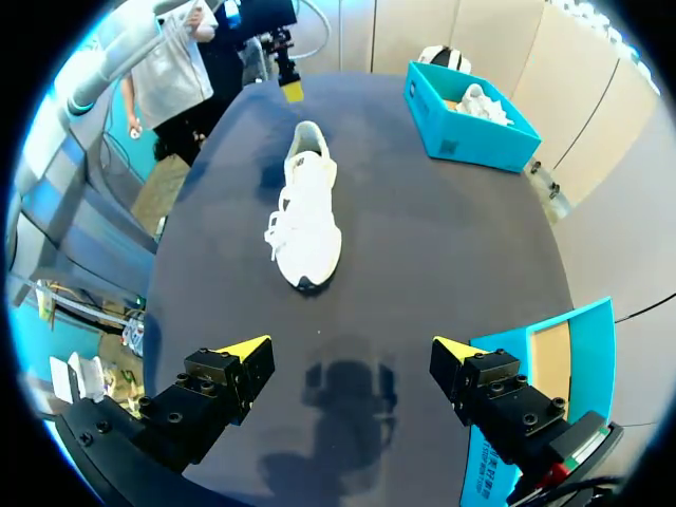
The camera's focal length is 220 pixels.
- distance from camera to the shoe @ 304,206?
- 310 mm
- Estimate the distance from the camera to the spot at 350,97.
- 585 mm
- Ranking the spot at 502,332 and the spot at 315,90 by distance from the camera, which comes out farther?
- the spot at 315,90
